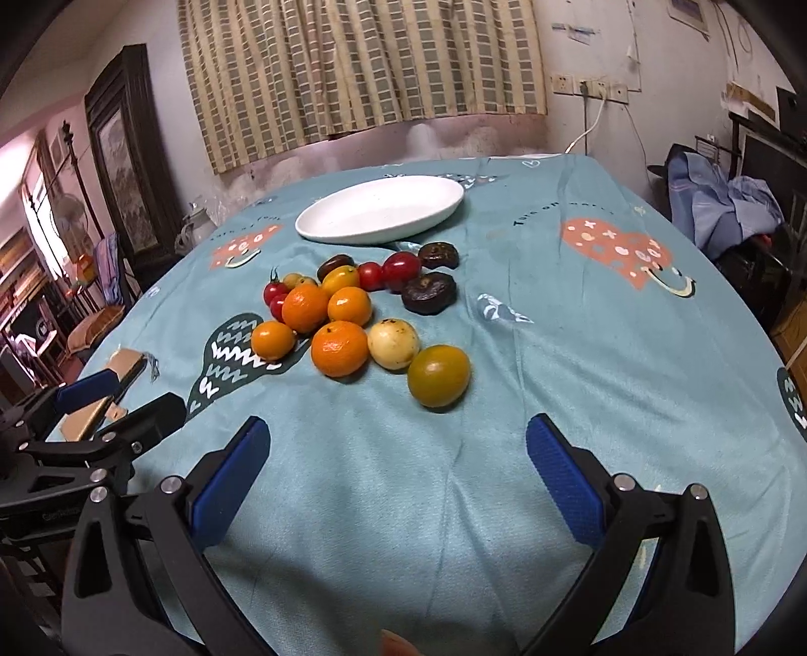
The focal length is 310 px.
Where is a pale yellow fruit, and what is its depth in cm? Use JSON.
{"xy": [394, 343], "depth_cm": 21.5}
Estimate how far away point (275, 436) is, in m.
0.190
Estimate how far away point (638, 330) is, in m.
0.195
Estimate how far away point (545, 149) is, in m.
0.982
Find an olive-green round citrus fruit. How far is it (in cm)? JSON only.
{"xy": [438, 376], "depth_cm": 18.3}
